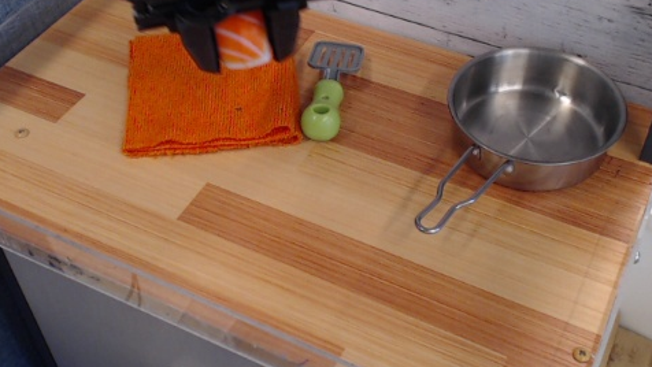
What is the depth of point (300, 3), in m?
0.402
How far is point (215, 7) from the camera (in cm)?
40.4
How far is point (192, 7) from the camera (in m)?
0.396
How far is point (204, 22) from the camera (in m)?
0.397
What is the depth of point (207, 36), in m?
0.408
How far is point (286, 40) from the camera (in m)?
0.426
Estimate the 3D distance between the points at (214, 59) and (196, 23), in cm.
3.4
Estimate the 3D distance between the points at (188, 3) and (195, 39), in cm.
1.9
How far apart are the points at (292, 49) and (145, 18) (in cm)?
7.8
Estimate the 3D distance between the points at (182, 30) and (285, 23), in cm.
5.0
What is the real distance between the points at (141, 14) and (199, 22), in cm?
2.9
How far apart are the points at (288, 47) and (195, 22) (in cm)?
5.6
